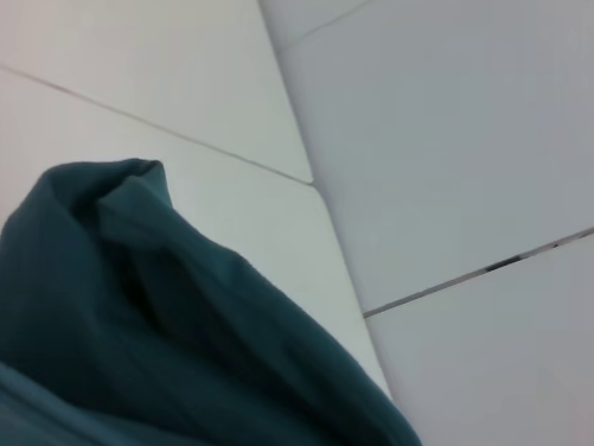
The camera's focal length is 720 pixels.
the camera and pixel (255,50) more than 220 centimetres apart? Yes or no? No.
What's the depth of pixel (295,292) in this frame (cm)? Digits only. 75.0
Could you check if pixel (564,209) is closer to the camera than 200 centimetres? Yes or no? Yes.
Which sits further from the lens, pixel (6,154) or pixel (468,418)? pixel (468,418)
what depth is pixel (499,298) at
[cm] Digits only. 83.9
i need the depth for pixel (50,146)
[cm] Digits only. 48.5
